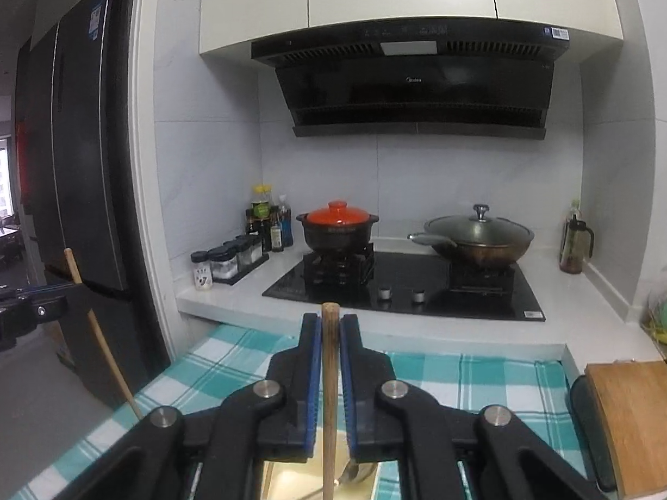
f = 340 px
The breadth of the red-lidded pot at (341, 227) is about 21.5 cm.
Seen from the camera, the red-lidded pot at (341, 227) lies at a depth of 93.3 cm.
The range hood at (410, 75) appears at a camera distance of 90.6 cm.
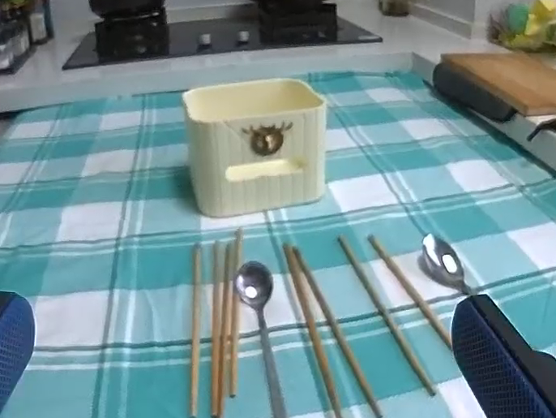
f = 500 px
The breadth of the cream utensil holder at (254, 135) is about 15.9 cm.
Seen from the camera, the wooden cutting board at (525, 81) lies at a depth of 77.6 cm.
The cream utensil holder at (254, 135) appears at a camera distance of 56.2 cm.
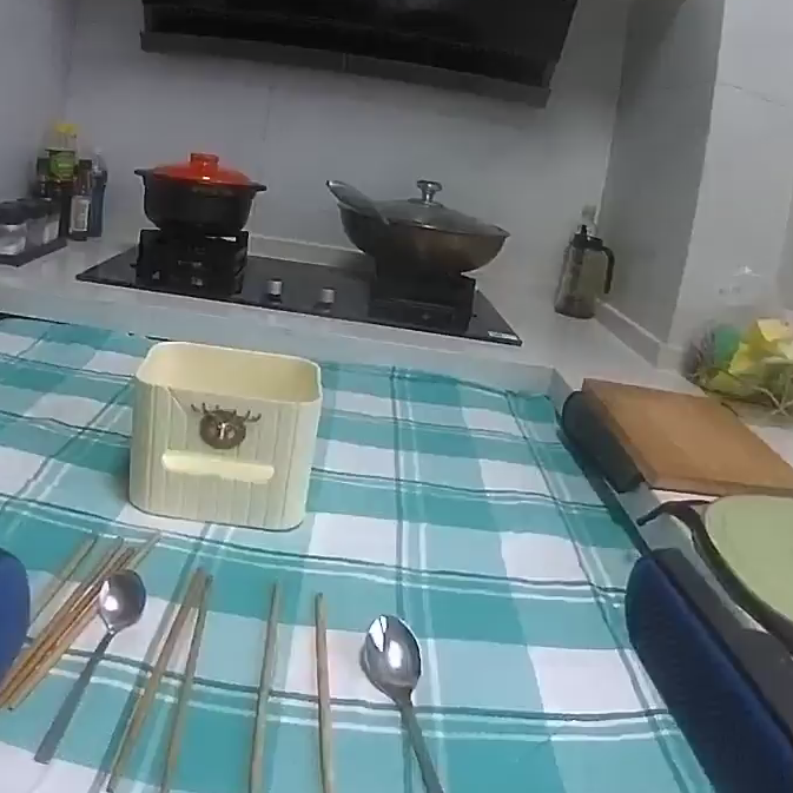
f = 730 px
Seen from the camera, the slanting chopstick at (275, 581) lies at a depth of 55.1 cm.
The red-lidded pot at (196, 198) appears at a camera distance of 126.6 cm.
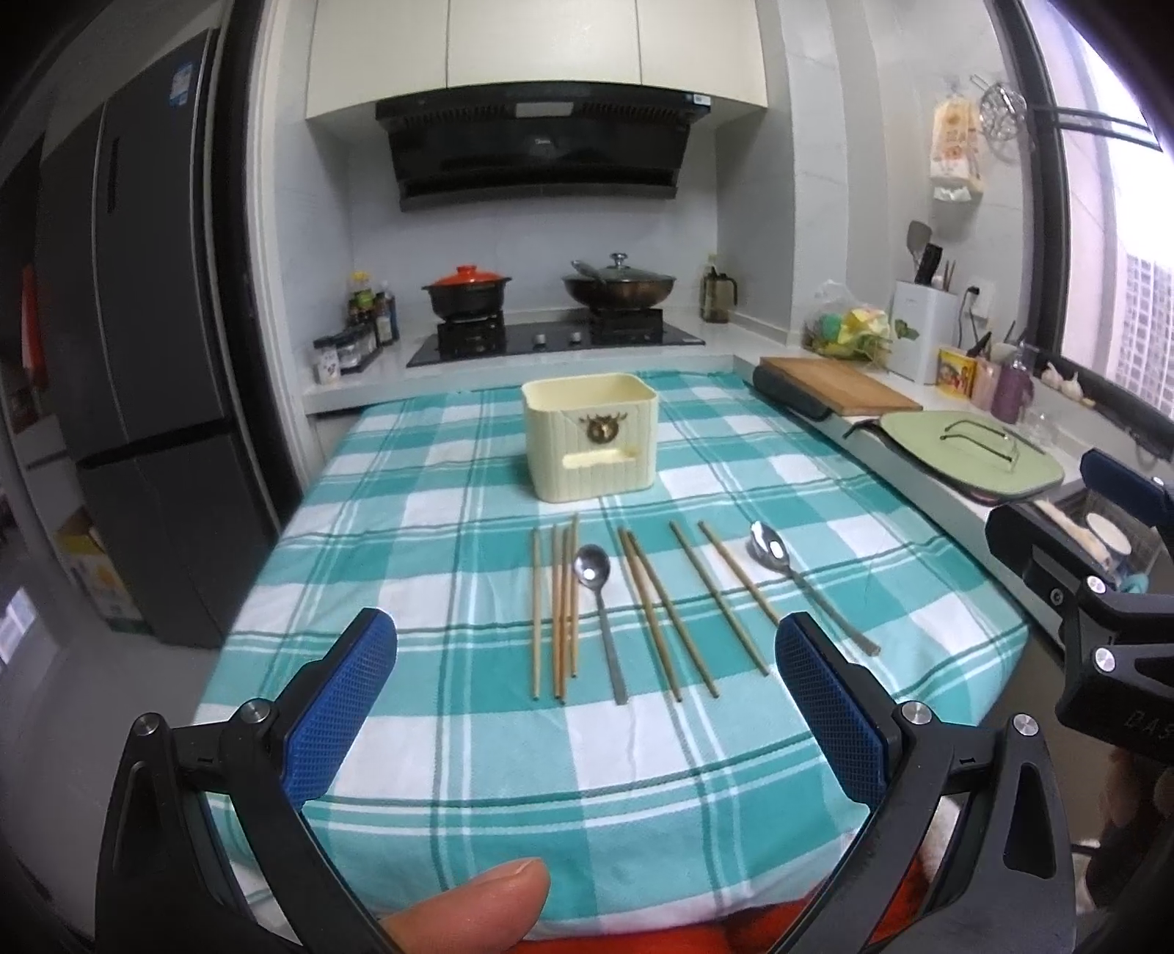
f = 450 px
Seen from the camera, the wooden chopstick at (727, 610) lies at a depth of 39.2 cm.
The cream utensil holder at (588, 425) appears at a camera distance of 52.8 cm.
